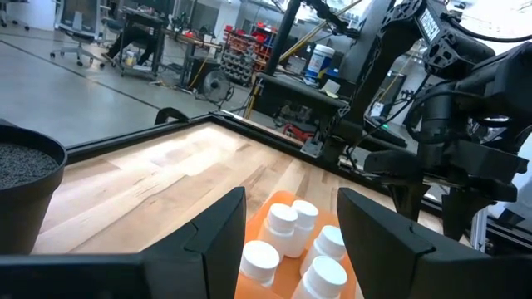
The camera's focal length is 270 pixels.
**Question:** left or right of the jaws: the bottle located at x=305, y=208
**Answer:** The bottle located at x=305, y=208 is positioned to the gripper's right.

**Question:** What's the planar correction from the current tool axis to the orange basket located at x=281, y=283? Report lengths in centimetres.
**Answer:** To line the gripper up with the orange basket located at x=281, y=283 in its own frame, it should move 0.5 cm right and 20.2 cm down.

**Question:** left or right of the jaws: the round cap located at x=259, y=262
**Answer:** The round cap located at x=259, y=262 is positioned to the gripper's left.

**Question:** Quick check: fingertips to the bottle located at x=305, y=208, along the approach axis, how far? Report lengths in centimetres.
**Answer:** Counting only the direction the gripper points, the bottle located at x=305, y=208 is ahead of the jaw tips by 21.2 cm.

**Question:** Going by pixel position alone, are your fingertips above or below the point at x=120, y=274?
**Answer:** The fingertips appear above the point at x=120, y=274 in the image.

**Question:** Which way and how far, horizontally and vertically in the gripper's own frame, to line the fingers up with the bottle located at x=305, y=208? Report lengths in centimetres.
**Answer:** To line the gripper up with the bottle located at x=305, y=208 in its own frame, it should move 3.8 cm right and 13.6 cm down.

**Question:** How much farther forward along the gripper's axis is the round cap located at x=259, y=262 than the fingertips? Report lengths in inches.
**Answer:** In the pointing direction, the distance still to close between the jaws and the round cap located at x=259, y=262 is 3.7 in.

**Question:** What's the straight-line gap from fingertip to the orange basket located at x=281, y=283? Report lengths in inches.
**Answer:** The straight-line distance between the gripper tips and the orange basket located at x=281, y=283 is 9.9 in.

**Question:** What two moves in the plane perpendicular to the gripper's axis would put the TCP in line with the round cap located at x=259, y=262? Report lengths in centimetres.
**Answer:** The sideways and vertical offset from the gripper's axis to the round cap located at x=259, y=262 is 1.8 cm left and 11.8 cm down.

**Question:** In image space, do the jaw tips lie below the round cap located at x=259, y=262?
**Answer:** No.

